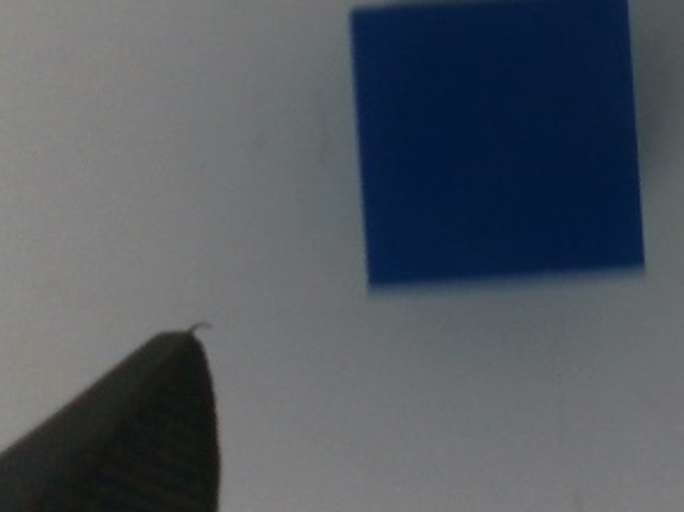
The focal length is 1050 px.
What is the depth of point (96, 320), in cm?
23.2
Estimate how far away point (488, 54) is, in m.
0.19
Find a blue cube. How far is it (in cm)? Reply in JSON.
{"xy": [492, 75], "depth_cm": 19.0}
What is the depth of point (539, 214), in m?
0.19
